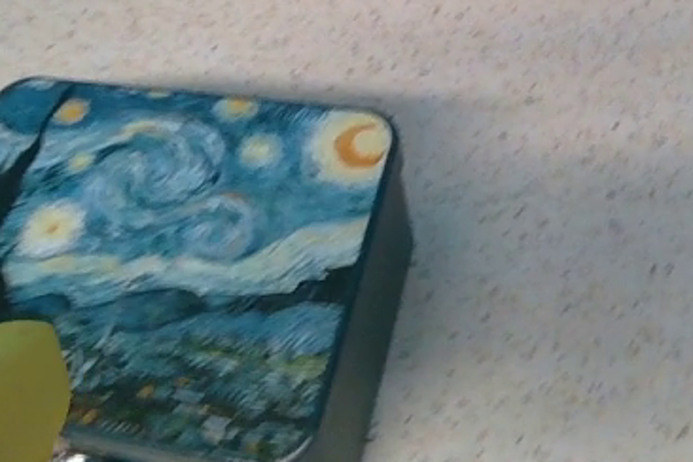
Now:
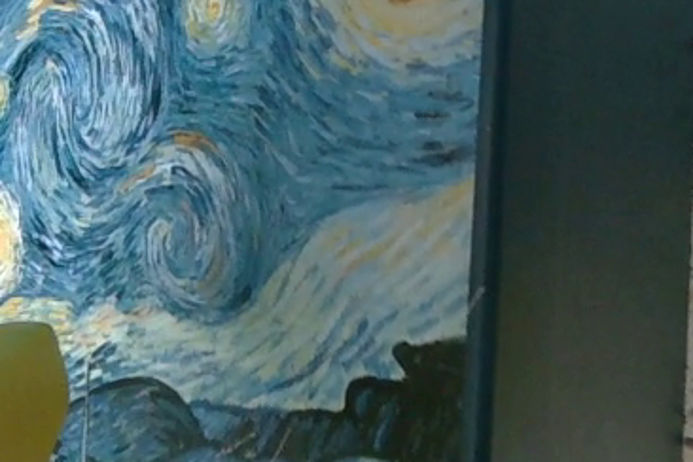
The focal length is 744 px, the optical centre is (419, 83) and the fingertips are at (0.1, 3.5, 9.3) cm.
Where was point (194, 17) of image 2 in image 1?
[247, 153]
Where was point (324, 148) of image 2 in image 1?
[307, 205]
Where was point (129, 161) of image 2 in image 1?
[188, 200]
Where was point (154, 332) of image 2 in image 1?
[185, 268]
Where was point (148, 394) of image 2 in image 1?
[171, 294]
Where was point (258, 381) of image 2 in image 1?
[249, 284]
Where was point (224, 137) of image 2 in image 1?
[255, 195]
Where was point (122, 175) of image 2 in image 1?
[180, 205]
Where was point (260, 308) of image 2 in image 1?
[258, 257]
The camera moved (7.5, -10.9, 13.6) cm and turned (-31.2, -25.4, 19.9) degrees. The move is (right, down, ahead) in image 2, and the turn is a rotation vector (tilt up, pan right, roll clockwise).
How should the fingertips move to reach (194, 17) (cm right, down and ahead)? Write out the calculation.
Match in image 1: (247, 153)
Lens distortion: small
Without the rotation = (247, 153) rotated by (31.2, 25.4, -19.9) degrees = (543, -275)
Shift in x = 543 - 194 = 349 px
Pixels from centre = 543 - 419 = 124 px
Depth = (focal length * move right - pixels from centre * move ahead) / shift = (744 * 7.5 - 124 * 13.6) / 349 = (5580 - 1686.4) / 349 = 3893.6 / 349 = 11.2 cm
Right of the camera = (x - centre x) * depth / focal length = (194 - 419) * 11.2 / 744 = -3.4 cm
Down from the camera = (y - centre y) * depth / focal length = (17 - 83) * 11.2 / 744 = -1.0 cm
From the fingertips = (right, down, depth) - fingertips = (-3.4, -1.0, 11.2) - (0.1, 3.5, 9.3) = (-3.5, -4.5, 1.9) cm
Would the fingertips close on that exact spot? no
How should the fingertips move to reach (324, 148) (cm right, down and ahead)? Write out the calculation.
Match in image 1: (307, 205)
Lens distortion: small
Without the rotation = (307, 205) rotated by (31.2, 25.4, -19.9) degrees = (625, -247)
Shift in y = -247 - 148 = -395 px
Pixels from centre = -247 - 83 = -330 px
Depth = (focal length * move down - pixels from centre * move ahead) / shift = (744 * (-10.9) - (-330) * 13.6) / (-395) = (-8109.6 - (-4488)) / (-395) = -3621.6 / (-395) = 9.2 cm
Right of the camera = (x - centre x) * depth / focal length = (324 - 419) * 9.2 / 744 = -1.2 cm
Down from the camera = (y - centre y) * depth / focal length = (148 - 83) * 9.2 / 744 = 0.8 cm
From the fingertips = (right, down, depth) - fingertips = (-1.2, 0.8, 9.2) - (0.1, 3.5, 9.3) = (-1.3, -2.7, -0.1) cm
Would the fingertips close on that exact spot? no
